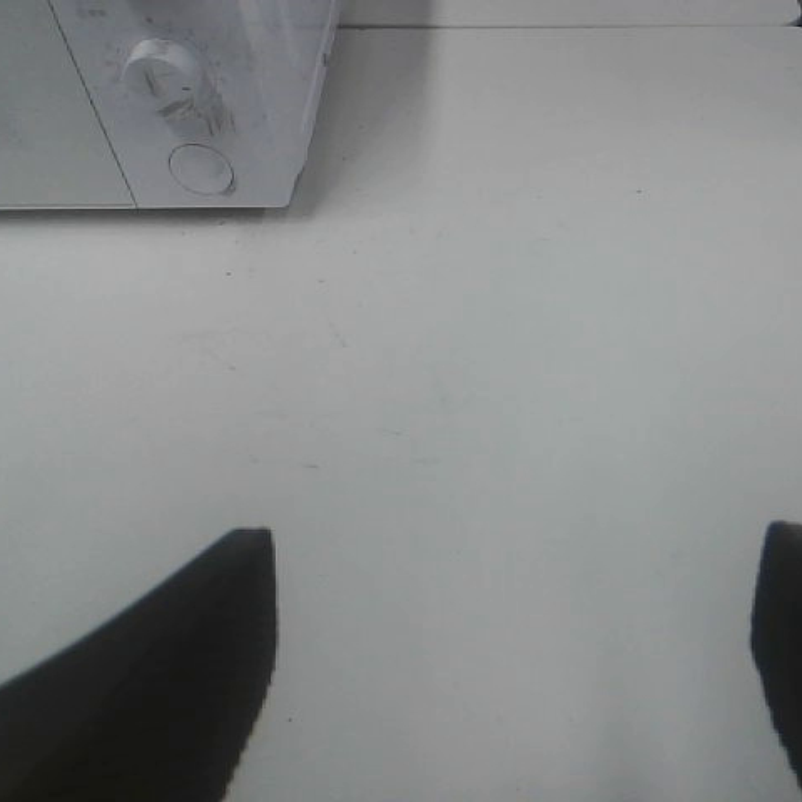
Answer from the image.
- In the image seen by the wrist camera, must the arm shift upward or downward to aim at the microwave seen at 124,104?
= up
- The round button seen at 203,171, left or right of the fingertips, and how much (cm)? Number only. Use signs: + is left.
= 17.3
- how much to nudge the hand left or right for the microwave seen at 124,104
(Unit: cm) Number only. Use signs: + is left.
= 20.2
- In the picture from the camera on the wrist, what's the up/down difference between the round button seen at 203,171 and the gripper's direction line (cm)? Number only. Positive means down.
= -0.5
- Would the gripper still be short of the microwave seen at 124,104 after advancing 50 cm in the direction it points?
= Nope.
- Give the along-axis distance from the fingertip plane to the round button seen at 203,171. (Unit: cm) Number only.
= 39.5
